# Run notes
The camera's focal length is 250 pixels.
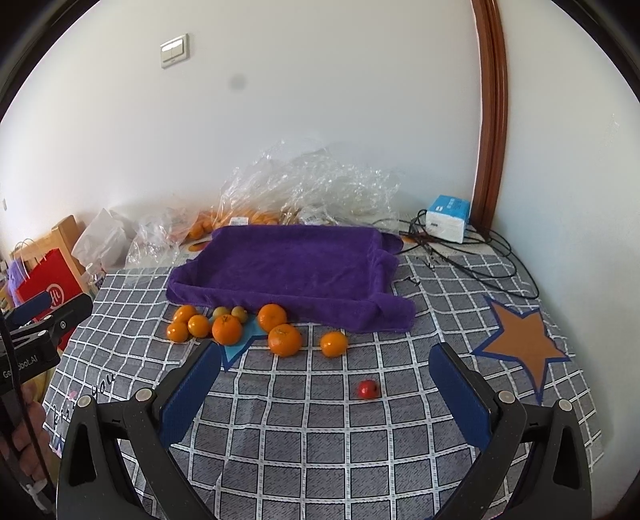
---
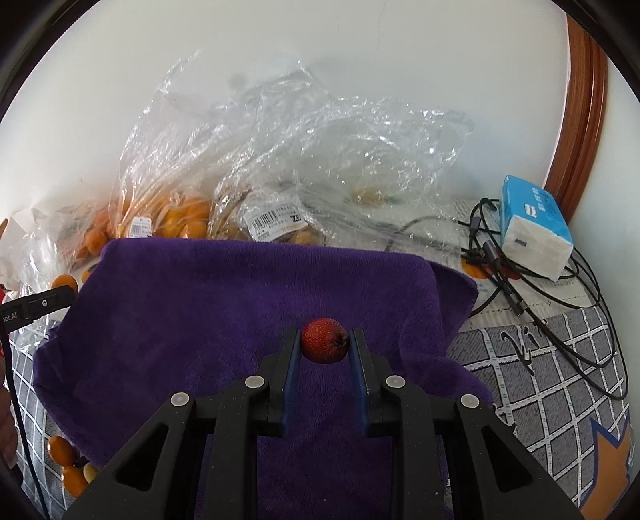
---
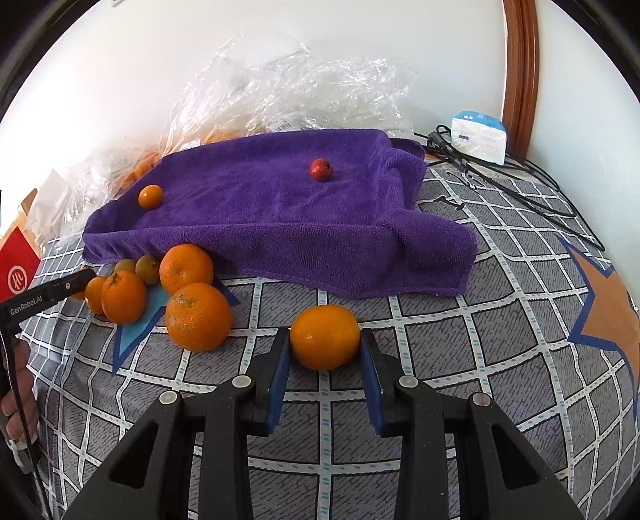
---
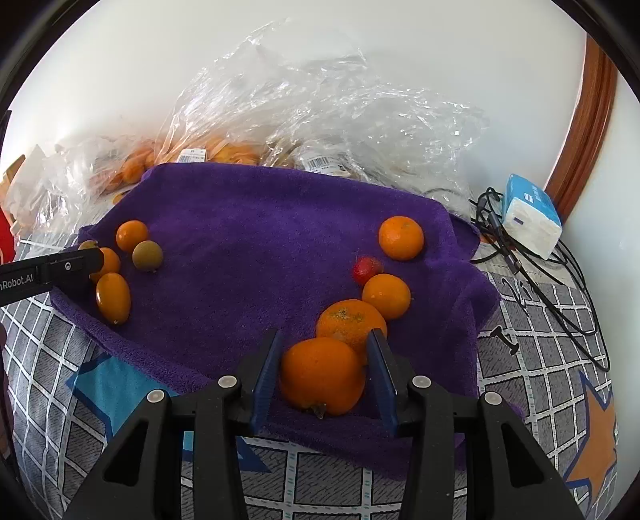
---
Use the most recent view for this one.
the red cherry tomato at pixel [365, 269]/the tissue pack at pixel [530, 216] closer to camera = red cherry tomato
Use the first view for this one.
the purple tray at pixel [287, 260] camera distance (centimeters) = 44.8
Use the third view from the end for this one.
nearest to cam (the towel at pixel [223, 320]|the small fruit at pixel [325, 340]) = small fruit
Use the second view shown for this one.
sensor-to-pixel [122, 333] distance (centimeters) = 16.7
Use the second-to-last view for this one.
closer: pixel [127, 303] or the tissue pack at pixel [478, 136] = pixel [127, 303]
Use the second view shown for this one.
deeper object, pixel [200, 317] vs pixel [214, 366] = pixel [200, 317]
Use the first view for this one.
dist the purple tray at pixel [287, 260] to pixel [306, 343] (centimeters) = 18.3
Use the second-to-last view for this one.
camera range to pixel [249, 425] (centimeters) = 6.2
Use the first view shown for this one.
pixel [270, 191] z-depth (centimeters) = 55.5
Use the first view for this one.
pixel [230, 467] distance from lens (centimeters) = 17.6
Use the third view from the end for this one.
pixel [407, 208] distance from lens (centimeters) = 25.0
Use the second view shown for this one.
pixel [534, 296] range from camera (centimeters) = 18.7
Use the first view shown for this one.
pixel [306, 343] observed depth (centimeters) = 31.0
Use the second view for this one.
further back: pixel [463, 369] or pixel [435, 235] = pixel [435, 235]
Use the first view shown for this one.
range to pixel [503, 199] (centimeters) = 50.0
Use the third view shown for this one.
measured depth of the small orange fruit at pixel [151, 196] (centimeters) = 23.7
